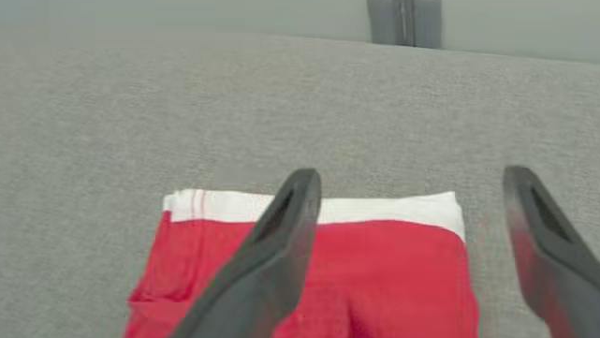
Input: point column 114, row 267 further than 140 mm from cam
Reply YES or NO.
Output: YES
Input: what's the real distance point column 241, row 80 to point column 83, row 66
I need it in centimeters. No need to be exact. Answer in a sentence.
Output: The straight-line distance between point column 241, row 80 and point column 83, row 66 is 16 cm.
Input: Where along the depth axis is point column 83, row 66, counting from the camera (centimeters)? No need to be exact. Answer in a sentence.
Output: The z-distance from the camera to point column 83, row 66 is 45 cm.
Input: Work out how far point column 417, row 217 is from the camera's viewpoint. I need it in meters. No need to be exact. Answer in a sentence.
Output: From where the picture was taken, point column 417, row 217 is about 0.24 m away.
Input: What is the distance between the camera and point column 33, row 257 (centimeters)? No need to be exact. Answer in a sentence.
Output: The z-distance from the camera to point column 33, row 257 is 33 cm.
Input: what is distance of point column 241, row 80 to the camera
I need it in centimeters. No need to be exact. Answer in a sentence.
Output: The z-distance from the camera to point column 241, row 80 is 39 cm.
